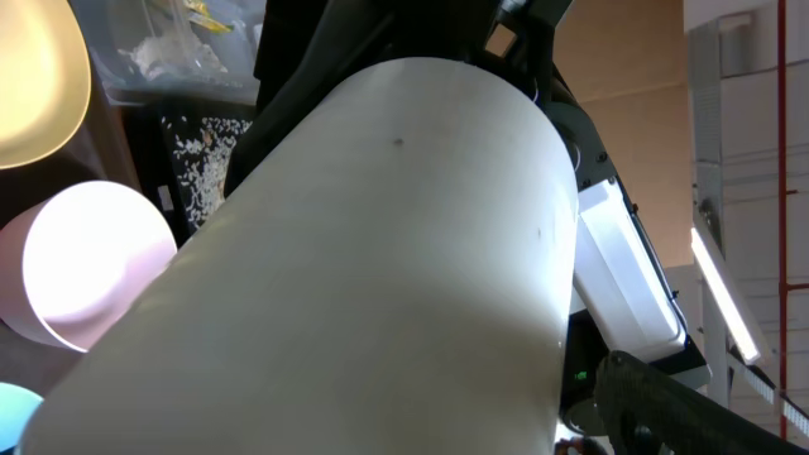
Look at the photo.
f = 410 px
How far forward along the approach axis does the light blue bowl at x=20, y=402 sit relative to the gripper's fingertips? 8.6 cm ahead.
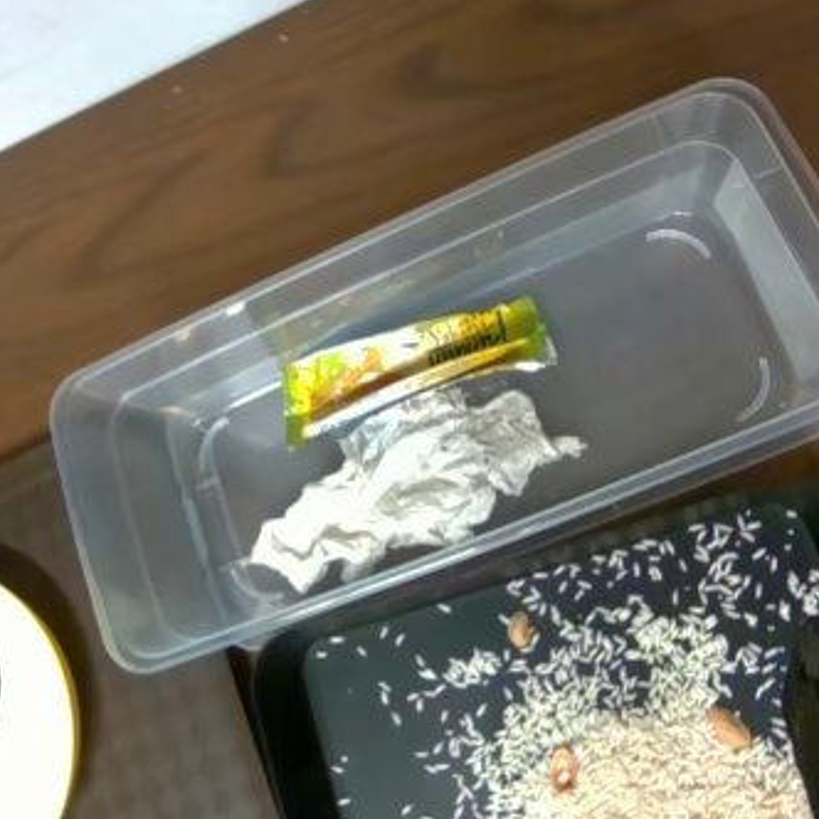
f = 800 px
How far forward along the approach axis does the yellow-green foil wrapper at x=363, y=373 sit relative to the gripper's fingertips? 29.1 cm ahead.
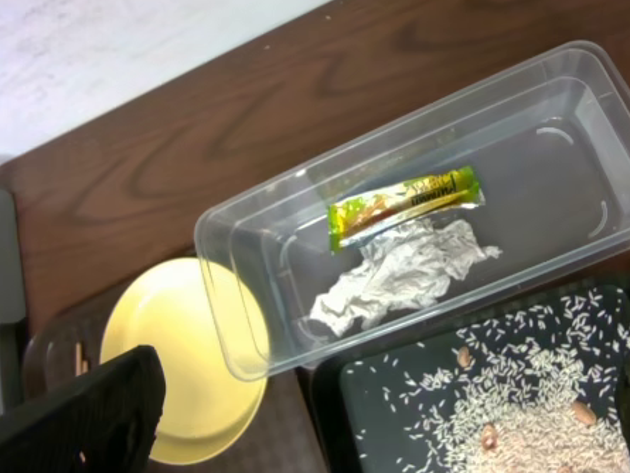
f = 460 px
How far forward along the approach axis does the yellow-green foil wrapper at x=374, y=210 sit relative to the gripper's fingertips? 29.4 cm ahead.
